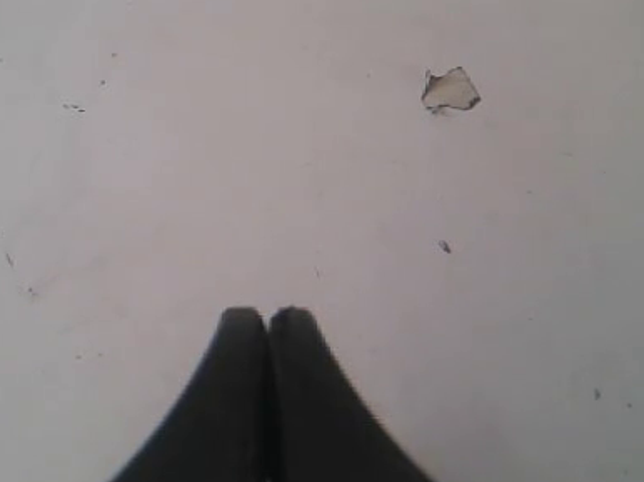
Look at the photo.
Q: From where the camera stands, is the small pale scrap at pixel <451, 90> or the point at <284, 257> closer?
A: the point at <284, 257>
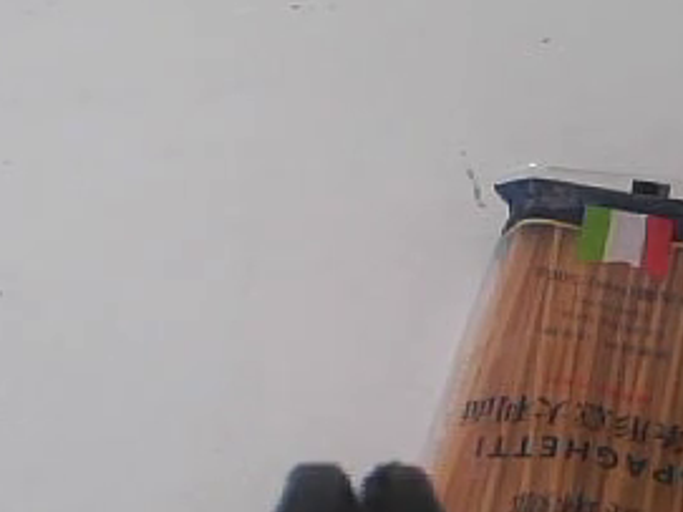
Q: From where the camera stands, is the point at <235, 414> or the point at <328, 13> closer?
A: the point at <235, 414>
